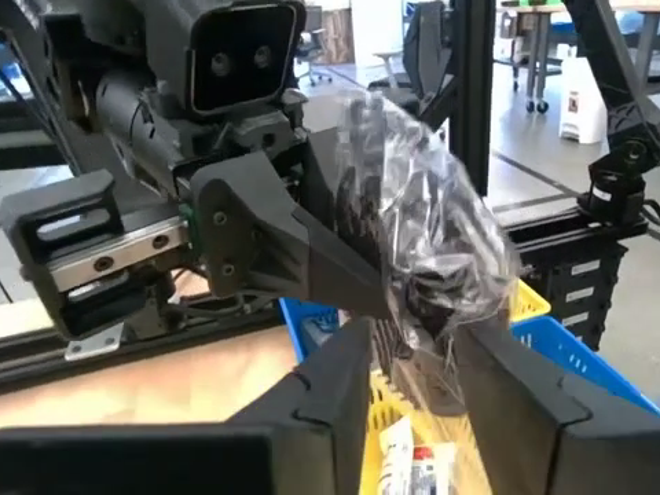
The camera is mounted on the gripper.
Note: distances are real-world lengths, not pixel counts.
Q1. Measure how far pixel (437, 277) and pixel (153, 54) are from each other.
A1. around 5.8in

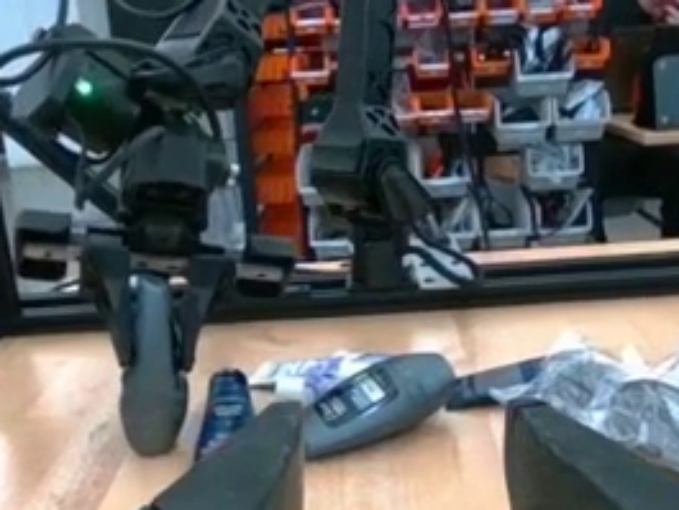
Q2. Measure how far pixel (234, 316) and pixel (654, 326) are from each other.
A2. around 14.2in

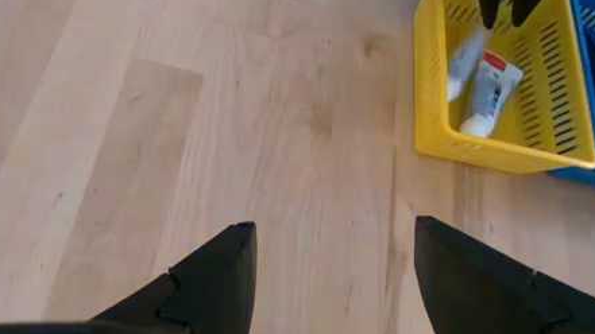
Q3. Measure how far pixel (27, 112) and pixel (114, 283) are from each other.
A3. around 4.5in

